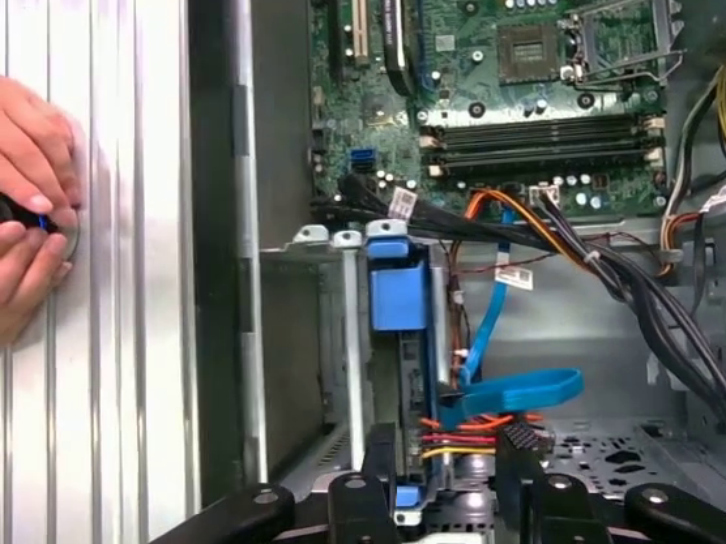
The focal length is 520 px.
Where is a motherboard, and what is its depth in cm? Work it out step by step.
Location: (500, 59)
Endpoints: (312, 75), (667, 75)
Apparent span = 667 - 312 = 355 px
Actual span ≈ 25.0 cm
Depth = focal length * actual span / apparent span = 520 * 25.0 / 355 = 36.6 cm
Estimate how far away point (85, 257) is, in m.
0.423
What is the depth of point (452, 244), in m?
0.315
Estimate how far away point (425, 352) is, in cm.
23.3
